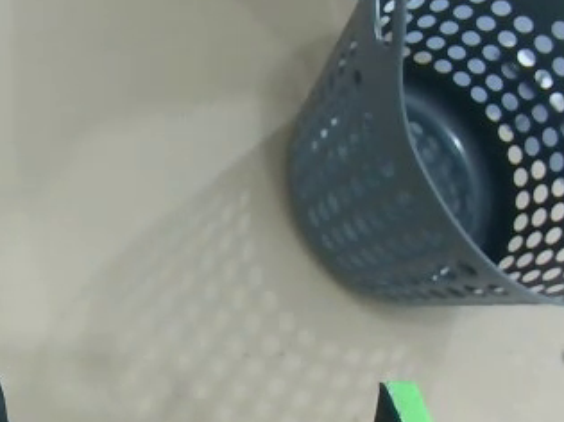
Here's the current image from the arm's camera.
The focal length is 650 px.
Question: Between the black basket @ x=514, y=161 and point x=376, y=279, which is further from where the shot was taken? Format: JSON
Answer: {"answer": "black basket @ x=514, y=161"}

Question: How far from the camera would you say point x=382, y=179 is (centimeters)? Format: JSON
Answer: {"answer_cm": 32.8}

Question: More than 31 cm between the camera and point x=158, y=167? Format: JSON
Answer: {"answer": true}

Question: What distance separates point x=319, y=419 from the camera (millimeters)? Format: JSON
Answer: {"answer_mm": 458}

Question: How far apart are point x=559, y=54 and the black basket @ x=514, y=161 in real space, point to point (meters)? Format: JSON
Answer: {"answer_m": 0.112}

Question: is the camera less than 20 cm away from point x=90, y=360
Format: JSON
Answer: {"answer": false}

